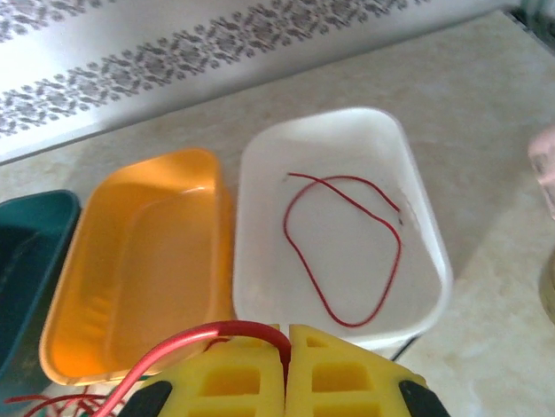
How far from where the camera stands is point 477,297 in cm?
28.7

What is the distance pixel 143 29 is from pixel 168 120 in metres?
0.135

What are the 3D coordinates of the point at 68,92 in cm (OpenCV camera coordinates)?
(-34.2, -19.0, 57.0)

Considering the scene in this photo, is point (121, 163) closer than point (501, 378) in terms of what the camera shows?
No

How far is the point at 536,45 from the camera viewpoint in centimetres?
44.9

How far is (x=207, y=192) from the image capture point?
0.435 metres

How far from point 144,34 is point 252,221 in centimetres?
36.4

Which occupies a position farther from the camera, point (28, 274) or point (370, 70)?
point (370, 70)

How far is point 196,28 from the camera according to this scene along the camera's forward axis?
0.515 meters

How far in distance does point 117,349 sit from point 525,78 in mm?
555

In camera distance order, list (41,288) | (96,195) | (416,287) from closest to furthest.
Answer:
1. (416,287)
2. (41,288)
3. (96,195)

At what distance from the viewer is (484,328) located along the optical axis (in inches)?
10.71

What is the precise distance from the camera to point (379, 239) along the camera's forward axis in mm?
339

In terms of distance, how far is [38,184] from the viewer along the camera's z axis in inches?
22.28

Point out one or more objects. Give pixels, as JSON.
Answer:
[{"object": "red cable", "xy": [222, 326]}]

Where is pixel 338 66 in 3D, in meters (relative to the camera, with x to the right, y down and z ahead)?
(0.094, -0.220, 0.539)

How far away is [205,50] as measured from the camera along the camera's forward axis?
54.0cm

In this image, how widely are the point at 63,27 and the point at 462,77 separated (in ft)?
1.816
